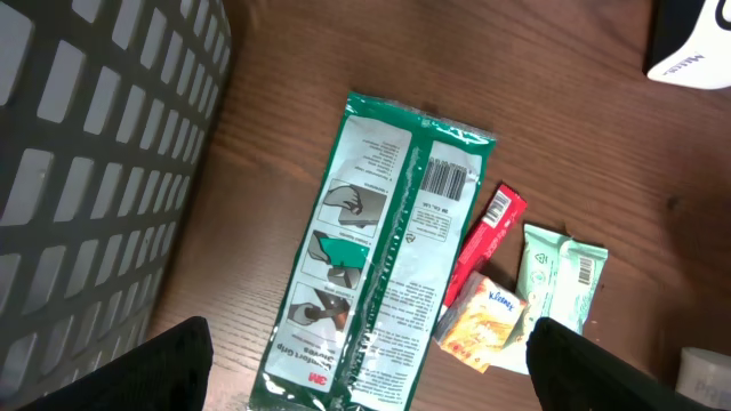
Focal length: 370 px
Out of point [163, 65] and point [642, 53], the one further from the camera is point [642, 53].
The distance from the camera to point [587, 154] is fourteen inches.
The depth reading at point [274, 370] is thirteen inches.
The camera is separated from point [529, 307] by thirteen inches.
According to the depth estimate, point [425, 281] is thirteen inches from the camera.
